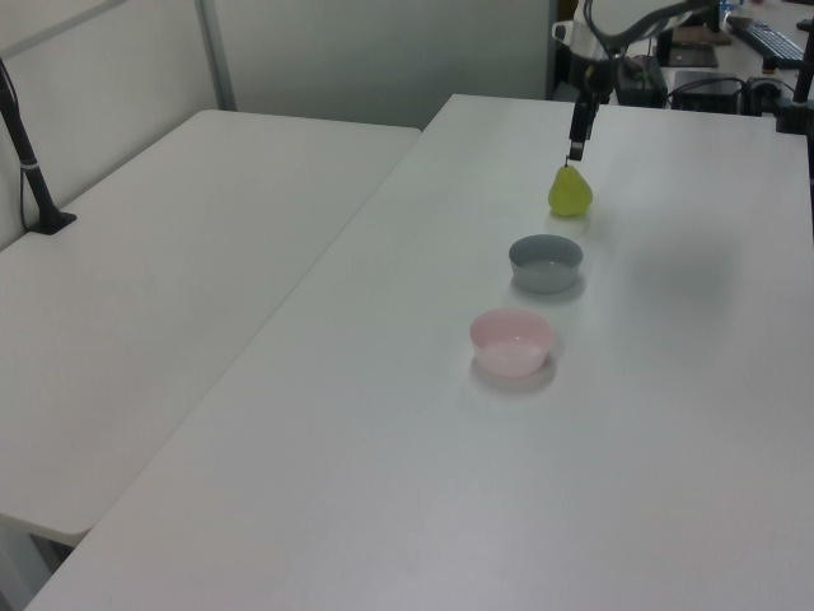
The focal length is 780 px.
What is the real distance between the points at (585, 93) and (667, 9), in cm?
24.4
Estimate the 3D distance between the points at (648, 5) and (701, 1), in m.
0.069
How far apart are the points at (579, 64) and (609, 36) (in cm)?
15.9
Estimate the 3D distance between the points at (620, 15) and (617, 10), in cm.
0.8
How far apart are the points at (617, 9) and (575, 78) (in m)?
0.205
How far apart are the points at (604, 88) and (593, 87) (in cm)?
2.0
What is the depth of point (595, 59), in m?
1.206
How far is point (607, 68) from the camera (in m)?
1.222
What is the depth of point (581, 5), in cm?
118.4
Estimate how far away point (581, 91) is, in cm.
124.8
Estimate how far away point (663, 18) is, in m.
1.022
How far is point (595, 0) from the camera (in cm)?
106.5
